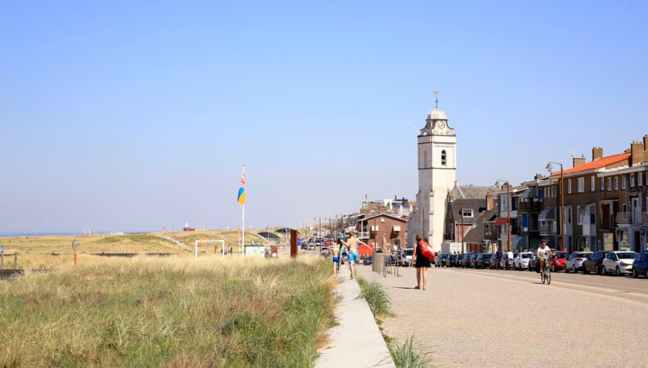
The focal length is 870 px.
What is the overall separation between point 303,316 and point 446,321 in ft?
11.6

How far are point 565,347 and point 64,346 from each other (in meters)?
8.49

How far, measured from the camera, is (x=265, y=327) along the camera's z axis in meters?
15.9

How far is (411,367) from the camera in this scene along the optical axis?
1097 cm

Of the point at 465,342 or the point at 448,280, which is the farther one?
the point at 448,280

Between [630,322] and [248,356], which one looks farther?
[630,322]

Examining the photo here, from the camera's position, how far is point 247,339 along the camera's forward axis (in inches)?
579

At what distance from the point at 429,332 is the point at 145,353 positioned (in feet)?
18.3

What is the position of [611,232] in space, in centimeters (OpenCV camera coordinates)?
(2516, 426, 7638)

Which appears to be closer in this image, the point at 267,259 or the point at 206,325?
the point at 206,325

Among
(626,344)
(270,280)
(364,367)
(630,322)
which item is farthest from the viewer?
(270,280)

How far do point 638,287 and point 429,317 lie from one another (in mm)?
17139

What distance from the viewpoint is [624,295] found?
27953mm

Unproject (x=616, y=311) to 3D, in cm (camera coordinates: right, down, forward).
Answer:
(700, 307, 2091)

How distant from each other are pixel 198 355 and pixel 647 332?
878 centimetres

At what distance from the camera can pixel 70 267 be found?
44.0 metres

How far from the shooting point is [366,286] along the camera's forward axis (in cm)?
2398

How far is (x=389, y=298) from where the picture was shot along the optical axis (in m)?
24.9

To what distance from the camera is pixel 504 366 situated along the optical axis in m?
12.5

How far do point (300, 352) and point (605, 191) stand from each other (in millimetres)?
69774

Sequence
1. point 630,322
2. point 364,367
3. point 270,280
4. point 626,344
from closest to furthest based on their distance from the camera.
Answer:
point 364,367, point 626,344, point 630,322, point 270,280

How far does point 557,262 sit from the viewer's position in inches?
2360

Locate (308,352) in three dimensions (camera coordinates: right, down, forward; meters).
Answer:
(-0.24, 2.52, 13.07)
